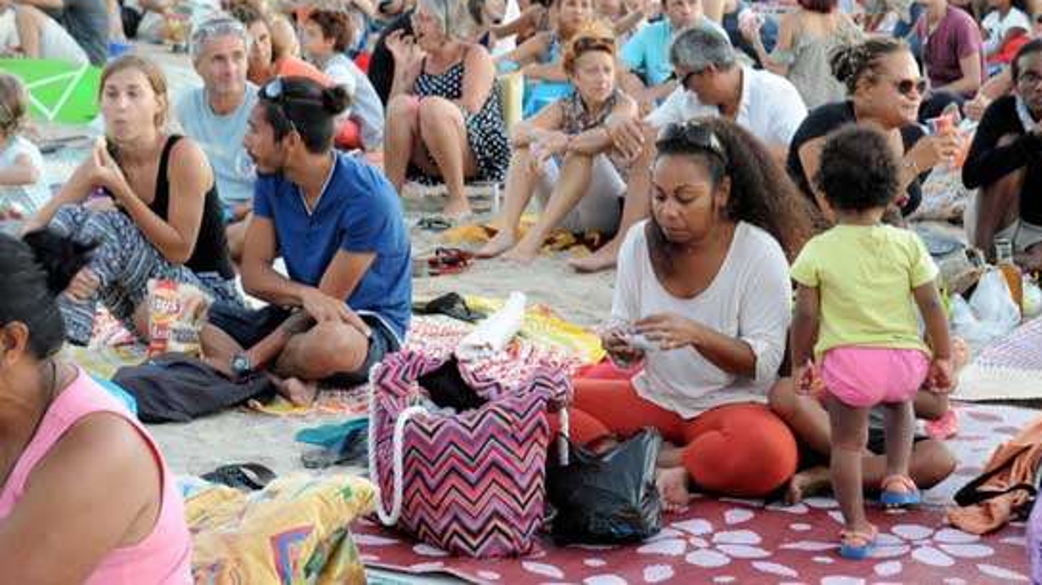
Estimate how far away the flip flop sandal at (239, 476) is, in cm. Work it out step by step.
Opposite edges: (211, 470), (273, 479)
Physical size ≈ 17.3 cm
Size in pixels = sqrt((273 - 211)^2 + (479 - 470)^2) = 63 px
Focal length ≈ 1930 px
Depth = focal length * physical size / size in pixels = 1930 * 17.3 / 63 = 530.0 cm
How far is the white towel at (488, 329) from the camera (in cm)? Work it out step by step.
Opposite edges: (460, 358), (524, 293)
Physical size ≈ 32.3 cm
Size in pixels = sqrt((524 - 460)^2 + (358 - 293)^2) = 91 px
Depth = focal length * physical size / size in pixels = 1930 * 32.3 / 91 = 685.0 cm
